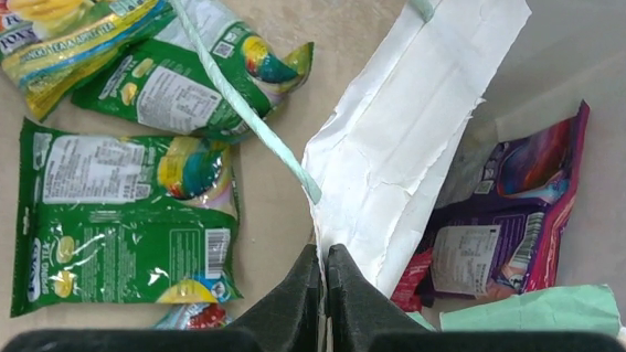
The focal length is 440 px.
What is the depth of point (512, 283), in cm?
25.3
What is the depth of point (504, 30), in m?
0.160
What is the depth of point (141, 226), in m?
0.310
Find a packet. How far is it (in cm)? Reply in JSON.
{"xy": [127, 220], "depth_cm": 30.8}
